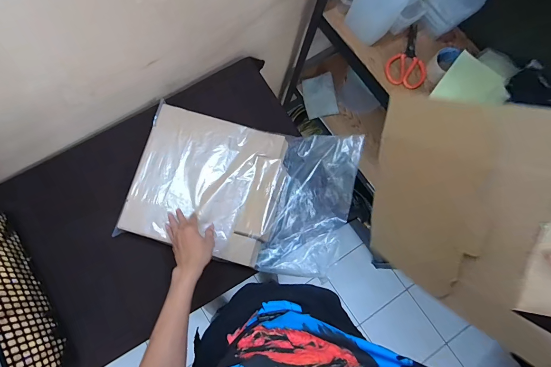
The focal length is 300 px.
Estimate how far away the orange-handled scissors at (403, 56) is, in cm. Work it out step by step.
Opposite edges: (409, 28), (421, 85)
Physical size across the view ≈ 16.2 cm
Size in pixels = √((421 − 409)² + (85 − 28)²) = 58 px
Distance = focal length × physical size ÷ size in pixels = 300 × 16.2 ÷ 58 = 83.8 cm
